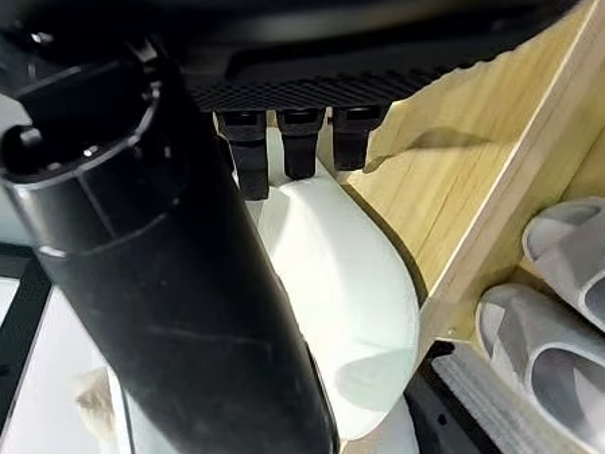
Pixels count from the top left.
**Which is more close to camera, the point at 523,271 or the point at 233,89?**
point at 233,89

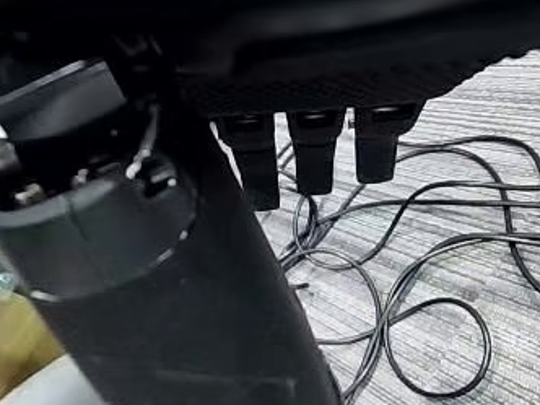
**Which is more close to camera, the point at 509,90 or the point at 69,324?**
point at 69,324

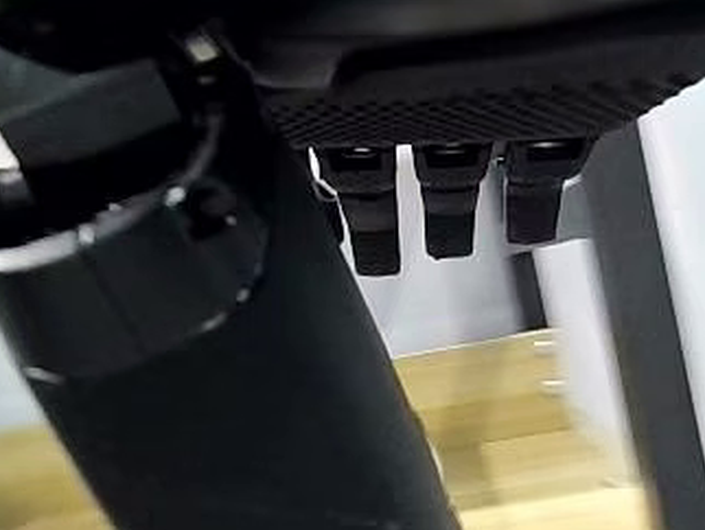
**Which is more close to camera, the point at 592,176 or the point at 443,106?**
point at 443,106

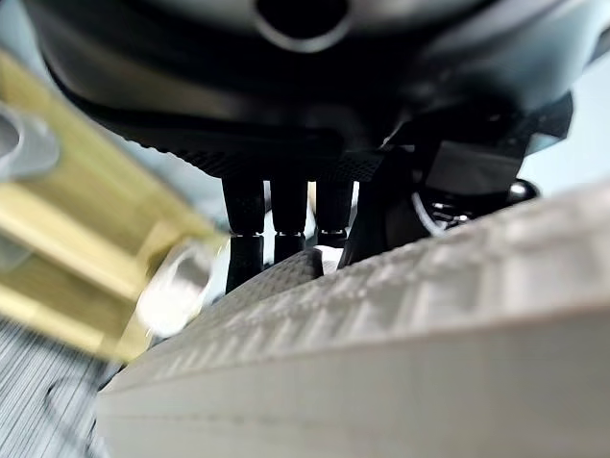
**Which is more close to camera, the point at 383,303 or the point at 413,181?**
point at 383,303

